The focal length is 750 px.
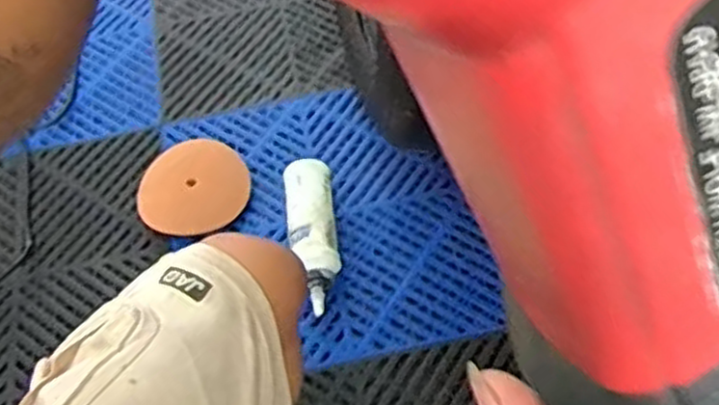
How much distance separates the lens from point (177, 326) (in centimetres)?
53.0

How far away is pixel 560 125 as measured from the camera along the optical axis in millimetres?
94

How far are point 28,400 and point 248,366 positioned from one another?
0.15 metres

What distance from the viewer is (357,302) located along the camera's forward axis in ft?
3.00

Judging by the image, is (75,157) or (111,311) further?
(75,157)

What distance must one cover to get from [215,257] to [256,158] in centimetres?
48.0

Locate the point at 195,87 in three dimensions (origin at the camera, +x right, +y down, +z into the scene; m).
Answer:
(-0.248, -0.174, 1.129)

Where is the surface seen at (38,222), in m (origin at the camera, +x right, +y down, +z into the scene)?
(-0.436, 0.027, 1.017)

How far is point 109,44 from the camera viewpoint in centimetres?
116.8

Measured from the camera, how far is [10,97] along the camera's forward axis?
0.25m

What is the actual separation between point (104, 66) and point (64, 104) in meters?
0.09

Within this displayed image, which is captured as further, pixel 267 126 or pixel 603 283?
pixel 267 126

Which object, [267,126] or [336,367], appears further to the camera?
[267,126]

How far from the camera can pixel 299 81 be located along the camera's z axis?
1.11 meters

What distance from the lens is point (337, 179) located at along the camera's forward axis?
1013 millimetres

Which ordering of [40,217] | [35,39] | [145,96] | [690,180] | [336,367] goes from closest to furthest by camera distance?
[690,180] → [35,39] → [336,367] → [40,217] → [145,96]

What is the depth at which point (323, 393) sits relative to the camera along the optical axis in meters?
0.86

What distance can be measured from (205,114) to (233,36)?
0.15 m

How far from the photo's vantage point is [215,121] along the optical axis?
3.547 ft

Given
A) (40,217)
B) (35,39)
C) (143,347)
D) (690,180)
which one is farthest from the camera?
(40,217)

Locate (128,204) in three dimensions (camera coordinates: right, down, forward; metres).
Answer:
(-0.312, 0.003, 1.011)

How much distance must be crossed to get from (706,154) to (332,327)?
32.25 inches

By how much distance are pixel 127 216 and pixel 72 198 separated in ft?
0.31
